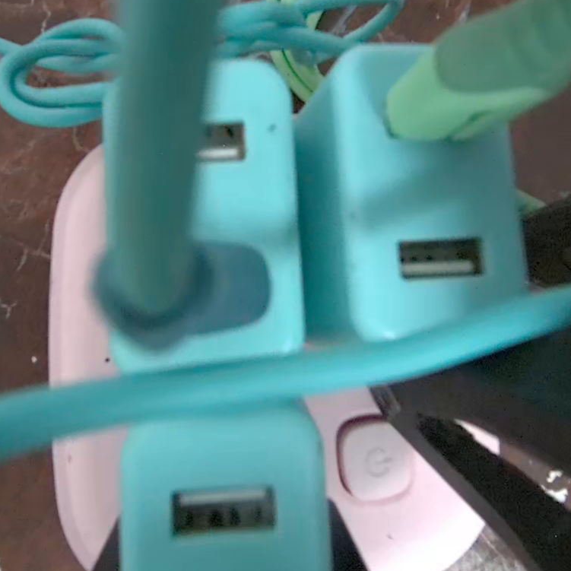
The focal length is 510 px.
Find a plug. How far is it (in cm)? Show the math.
Position in the image: (223, 558)
Opposite edges: (122, 554), (331, 552)
Size in pixels = √((331 - 122)² + (554 - 552)²) = 209 px
Physical size ≈ 2.5 cm
Distance = focal length × physical size / size in pixels = 510 × 2.5 / 209 = 6.1 cm
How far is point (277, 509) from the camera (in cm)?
6.1
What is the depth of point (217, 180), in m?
0.064
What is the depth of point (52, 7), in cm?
14.6
